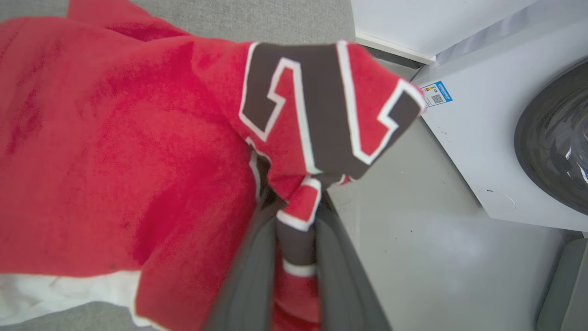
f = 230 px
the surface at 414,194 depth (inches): 29.6
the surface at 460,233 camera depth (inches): 32.7
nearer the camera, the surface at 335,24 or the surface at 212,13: surface at 212,13
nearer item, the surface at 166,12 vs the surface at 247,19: surface at 166,12
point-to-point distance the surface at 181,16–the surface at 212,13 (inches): 1.0
